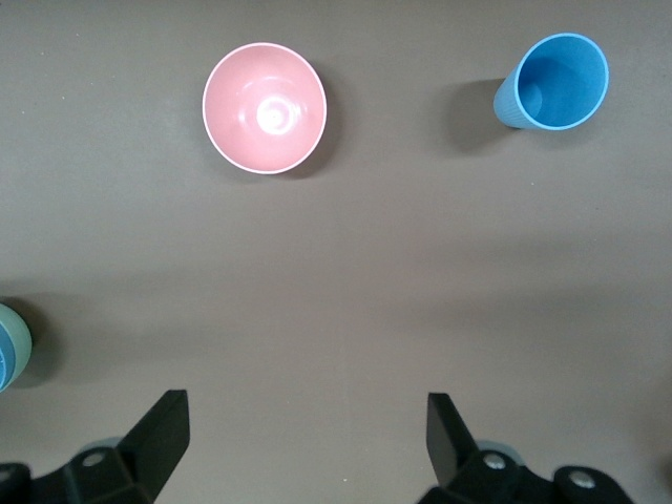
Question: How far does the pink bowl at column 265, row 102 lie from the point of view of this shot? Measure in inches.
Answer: around 18.6 in

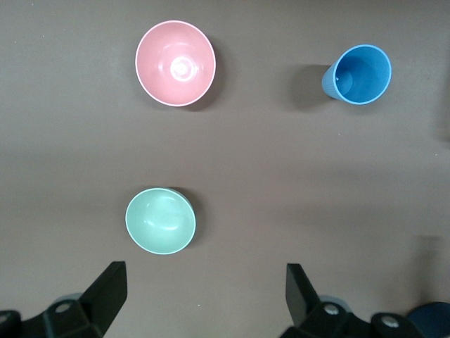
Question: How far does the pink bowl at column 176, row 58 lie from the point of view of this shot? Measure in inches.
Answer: around 19.2 in

